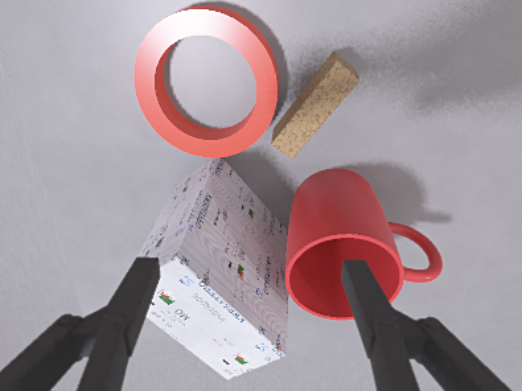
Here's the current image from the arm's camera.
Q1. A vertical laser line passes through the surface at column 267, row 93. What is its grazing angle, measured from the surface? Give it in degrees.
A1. 90

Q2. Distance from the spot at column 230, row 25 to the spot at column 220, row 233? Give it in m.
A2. 0.140

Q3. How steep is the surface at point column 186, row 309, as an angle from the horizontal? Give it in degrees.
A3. 0

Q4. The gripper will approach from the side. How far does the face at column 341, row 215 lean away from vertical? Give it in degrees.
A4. 1

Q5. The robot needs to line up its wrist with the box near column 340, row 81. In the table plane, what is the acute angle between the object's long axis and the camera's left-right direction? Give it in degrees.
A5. 55

